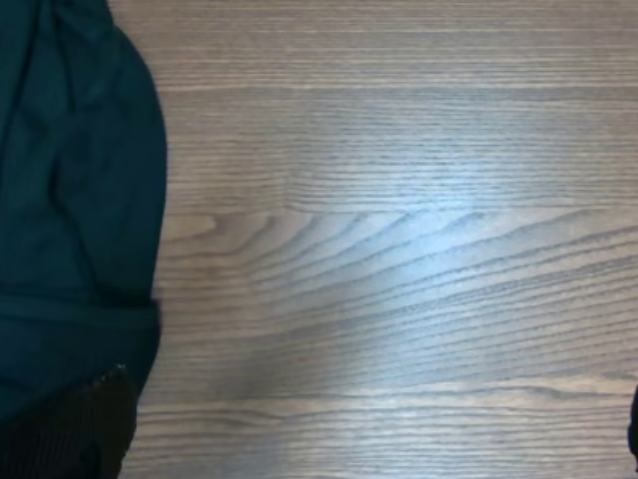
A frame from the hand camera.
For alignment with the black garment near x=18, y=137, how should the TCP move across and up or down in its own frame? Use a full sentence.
Aligning the claw with the black garment near x=18, y=137 in the tool frame takes 22.2 cm to the left and 2.6 cm down.
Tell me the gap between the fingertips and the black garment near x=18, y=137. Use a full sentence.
The black garment near x=18, y=137 is located 32.1 cm from the end effector's fingertips.
